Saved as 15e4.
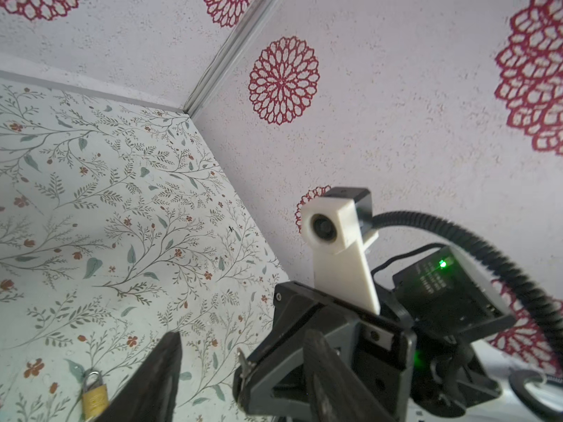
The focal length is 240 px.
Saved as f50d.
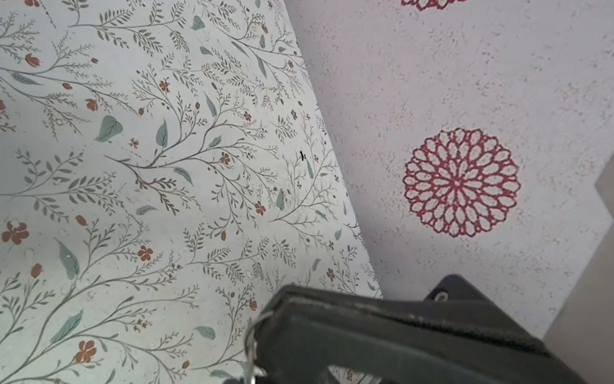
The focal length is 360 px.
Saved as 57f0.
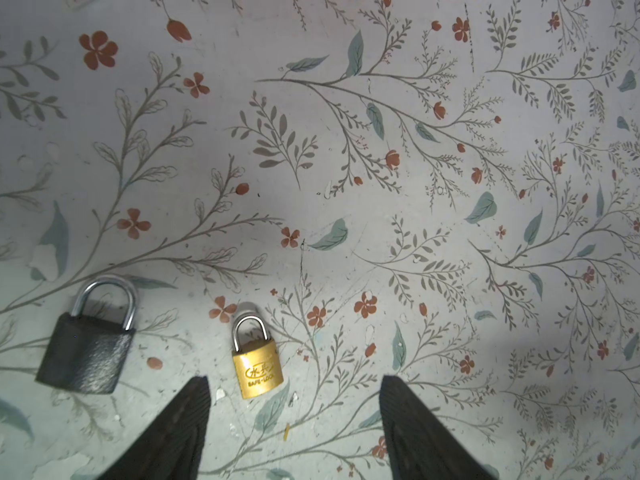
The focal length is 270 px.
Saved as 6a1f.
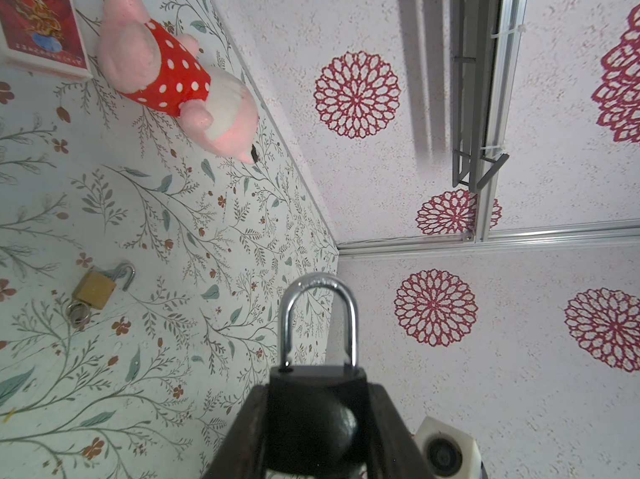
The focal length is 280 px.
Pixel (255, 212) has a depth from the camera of 0.50 m.
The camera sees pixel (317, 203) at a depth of 0.80 m.
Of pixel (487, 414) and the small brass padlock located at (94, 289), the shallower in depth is the small brass padlock located at (94, 289).
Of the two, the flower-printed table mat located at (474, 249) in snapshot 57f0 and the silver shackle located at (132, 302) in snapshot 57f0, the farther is the flower-printed table mat.
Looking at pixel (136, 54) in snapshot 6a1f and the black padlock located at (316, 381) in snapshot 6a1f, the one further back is pixel (136, 54) in snapshot 6a1f.
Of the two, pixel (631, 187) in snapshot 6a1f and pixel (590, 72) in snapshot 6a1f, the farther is pixel (631, 187) in snapshot 6a1f.
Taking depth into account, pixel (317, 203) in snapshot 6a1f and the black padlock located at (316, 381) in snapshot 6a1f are 0.72 m apart.
